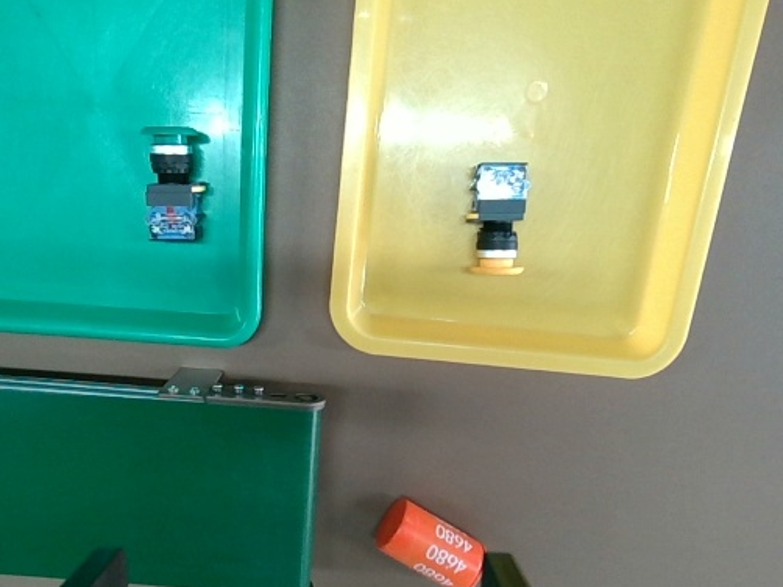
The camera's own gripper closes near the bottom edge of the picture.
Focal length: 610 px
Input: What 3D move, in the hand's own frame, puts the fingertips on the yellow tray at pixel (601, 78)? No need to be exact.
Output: 19 cm to the right; 22 cm up; 28 cm forward.
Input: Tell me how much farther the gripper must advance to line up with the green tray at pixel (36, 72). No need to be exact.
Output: 29 cm.
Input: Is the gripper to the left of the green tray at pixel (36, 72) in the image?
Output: No.
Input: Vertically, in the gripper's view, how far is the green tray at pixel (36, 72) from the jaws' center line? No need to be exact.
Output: 22 cm up.
